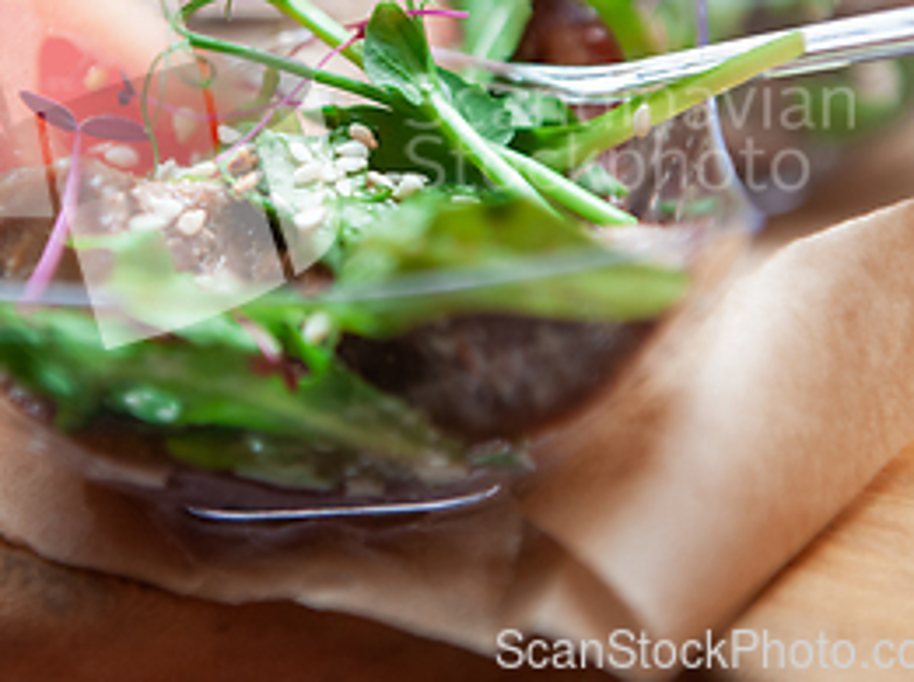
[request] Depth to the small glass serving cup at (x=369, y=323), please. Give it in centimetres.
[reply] 16.1 centimetres
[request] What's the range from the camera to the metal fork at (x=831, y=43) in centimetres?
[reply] 18.5 centimetres
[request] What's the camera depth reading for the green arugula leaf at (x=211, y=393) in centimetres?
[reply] 16.3 centimetres
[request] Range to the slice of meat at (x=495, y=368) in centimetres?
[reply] 16.8 centimetres
